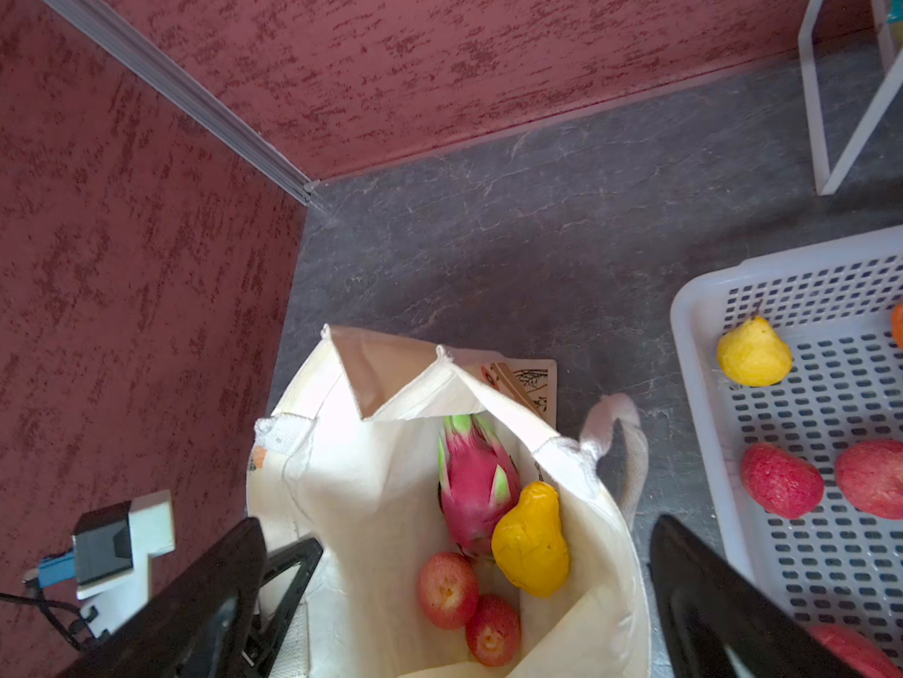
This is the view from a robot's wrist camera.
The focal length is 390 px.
Image-frame direction for moving the yellow pear into line with the gripper: left or right? Answer: Left.
Should a helper move the pink dragon fruit @ (474, 481) left or right, as seen here, to put it in line with the gripper? Answer: Left.
If the gripper moves 35 cm straight forward, do its fingertips overshoot the position level with the pink dragon fruit @ (474, 481)? Return a boolean. Answer: True
